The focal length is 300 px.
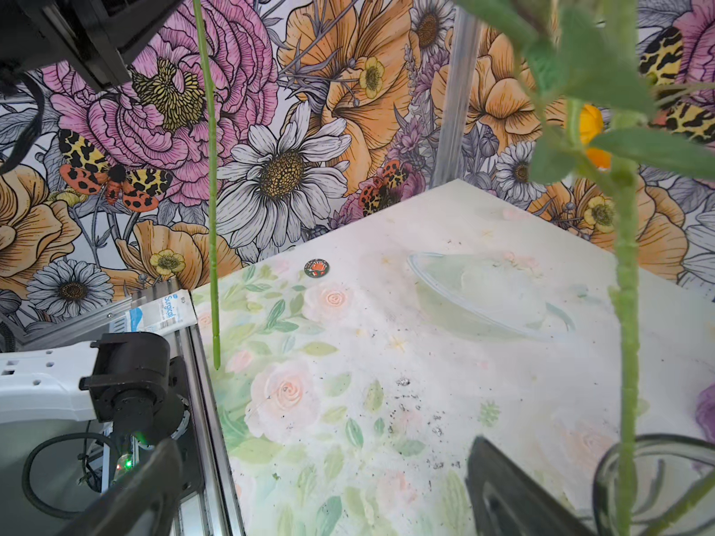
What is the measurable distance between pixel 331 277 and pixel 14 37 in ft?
1.547

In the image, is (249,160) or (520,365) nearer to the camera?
(520,365)

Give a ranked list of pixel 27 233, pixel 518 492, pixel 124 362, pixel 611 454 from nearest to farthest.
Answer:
pixel 518 492
pixel 611 454
pixel 124 362
pixel 27 233

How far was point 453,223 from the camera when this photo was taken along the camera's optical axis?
68.9cm

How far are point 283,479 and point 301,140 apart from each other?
1.798 feet

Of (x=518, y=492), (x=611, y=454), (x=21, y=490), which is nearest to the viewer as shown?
(x=518, y=492)

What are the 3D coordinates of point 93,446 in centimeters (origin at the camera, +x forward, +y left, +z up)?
(35.3, 35.6, -22.5)

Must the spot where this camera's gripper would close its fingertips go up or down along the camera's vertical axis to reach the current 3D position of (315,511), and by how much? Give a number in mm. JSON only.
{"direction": "down", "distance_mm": 194}

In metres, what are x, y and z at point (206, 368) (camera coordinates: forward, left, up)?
(0.441, 0.240, -0.148)

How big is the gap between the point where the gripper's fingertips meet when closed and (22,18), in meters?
0.242

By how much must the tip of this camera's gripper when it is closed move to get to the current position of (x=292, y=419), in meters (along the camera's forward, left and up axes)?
(0.292, 0.077, -0.134)

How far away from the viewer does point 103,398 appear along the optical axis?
258 millimetres

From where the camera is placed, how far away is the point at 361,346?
1.516 ft

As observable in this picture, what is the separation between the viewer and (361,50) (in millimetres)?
590

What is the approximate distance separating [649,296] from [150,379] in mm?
705

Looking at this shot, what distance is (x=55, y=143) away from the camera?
401mm

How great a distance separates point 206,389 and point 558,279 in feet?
1.961

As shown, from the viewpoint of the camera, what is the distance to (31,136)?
38.1cm

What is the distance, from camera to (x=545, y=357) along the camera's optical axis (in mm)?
445

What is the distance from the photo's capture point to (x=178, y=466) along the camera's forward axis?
82mm

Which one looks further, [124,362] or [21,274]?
[21,274]

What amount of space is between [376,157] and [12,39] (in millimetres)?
643

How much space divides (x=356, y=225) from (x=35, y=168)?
1.848 ft

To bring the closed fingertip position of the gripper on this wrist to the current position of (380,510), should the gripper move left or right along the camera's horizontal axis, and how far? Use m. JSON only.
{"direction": "right", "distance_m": 0.036}

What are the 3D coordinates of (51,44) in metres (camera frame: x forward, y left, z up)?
(0.147, 0.163, 0.112)

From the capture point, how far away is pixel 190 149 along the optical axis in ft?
1.652
